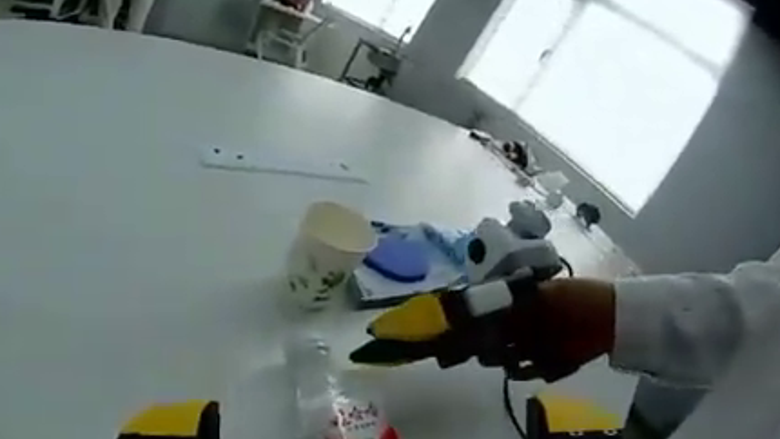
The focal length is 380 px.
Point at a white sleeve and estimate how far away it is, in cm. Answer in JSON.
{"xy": [681, 325], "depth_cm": 23.0}
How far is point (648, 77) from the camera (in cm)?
186.7
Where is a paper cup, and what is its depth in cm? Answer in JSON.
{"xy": [327, 249], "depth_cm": 29.7}
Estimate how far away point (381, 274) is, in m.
0.437
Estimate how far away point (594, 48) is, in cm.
211.4
